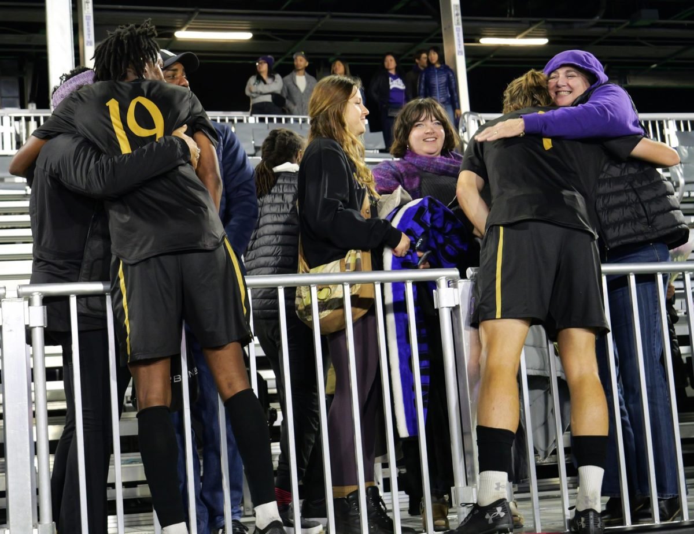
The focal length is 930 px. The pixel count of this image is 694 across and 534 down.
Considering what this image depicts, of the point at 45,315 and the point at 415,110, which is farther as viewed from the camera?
the point at 415,110

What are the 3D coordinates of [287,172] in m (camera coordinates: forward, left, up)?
(4.01, 0.26, 0.41)

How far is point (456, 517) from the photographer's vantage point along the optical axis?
12.7ft

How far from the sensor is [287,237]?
382cm

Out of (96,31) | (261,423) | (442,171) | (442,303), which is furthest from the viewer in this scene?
(96,31)

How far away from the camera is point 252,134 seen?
11.5 meters

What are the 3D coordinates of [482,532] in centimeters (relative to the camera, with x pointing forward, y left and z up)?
(285, -41, -81)

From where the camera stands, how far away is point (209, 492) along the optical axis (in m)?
3.32

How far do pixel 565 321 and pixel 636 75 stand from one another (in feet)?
61.6

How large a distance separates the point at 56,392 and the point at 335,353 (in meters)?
2.46

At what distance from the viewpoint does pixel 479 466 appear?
289 centimetres

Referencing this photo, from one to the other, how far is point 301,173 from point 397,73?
1054 centimetres

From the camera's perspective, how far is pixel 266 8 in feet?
55.8

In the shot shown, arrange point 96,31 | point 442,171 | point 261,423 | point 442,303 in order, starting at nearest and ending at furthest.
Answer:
1. point 261,423
2. point 442,303
3. point 442,171
4. point 96,31

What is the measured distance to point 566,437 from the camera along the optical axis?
16.8 feet

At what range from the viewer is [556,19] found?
57.9ft

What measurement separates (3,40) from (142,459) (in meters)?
15.7

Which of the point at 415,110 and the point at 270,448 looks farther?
the point at 415,110

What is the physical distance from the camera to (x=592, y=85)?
347 cm

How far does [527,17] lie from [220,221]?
53.1ft

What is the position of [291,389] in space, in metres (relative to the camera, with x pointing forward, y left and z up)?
(3.68, 0.22, -0.48)

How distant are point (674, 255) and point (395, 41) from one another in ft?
48.1

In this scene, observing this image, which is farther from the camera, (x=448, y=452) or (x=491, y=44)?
(x=491, y=44)
